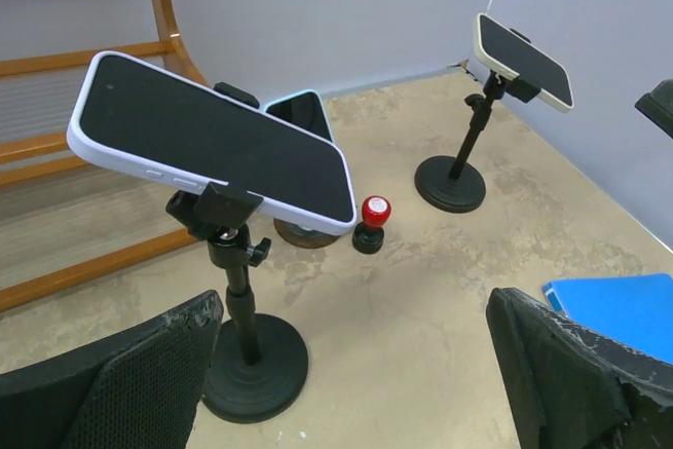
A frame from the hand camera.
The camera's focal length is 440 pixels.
(1) Asked to hand over the left-hand one of the two as seen in the picture, which would you give, the phone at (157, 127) or the red knob?
Solution: the phone
(2) Would the phone appear on the left or right if this photo were shown mirrored?
Solution: right
(3) To focus on the phone instead of the red knob, should a photographer set the lens farther or nearer?
Solution: nearer
(4) If you crop this photo from the bottom edge upward, is the red knob the last of the two to be cut away, compared with the phone?
Solution: no
